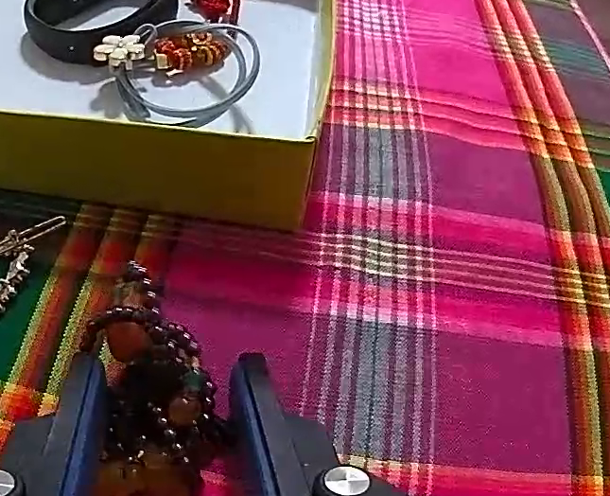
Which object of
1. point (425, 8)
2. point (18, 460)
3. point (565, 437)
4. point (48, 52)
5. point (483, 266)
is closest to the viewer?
point (18, 460)

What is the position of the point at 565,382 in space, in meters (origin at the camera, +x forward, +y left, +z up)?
(0.145, -0.072, -0.036)

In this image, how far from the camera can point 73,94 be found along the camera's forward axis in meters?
0.186

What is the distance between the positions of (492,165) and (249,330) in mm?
104

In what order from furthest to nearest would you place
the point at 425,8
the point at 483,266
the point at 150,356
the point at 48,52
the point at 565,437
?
the point at 425,8
the point at 48,52
the point at 483,266
the point at 565,437
the point at 150,356

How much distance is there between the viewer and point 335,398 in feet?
0.444

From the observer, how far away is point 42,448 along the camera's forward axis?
3.07 inches

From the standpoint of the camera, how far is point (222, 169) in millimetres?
146

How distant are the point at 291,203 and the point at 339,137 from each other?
1.88 inches

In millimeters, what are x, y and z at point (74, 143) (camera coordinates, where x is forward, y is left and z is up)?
(141, 59, 27)

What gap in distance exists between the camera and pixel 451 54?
232 mm

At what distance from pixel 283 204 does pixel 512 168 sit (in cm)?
8.8

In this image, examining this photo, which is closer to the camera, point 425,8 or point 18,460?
point 18,460

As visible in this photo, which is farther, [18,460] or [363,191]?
[363,191]

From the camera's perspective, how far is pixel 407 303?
0.154m

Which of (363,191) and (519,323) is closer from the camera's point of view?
(519,323)

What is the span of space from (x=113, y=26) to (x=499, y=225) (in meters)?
0.147

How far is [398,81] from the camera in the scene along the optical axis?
0.706ft

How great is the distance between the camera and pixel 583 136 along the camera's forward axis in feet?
0.691

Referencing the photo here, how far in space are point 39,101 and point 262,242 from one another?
96 mm

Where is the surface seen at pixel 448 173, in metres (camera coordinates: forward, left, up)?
(0.186, -0.048, 0.023)

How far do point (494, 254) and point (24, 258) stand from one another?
13.3 cm

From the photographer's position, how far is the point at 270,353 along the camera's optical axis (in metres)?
0.140
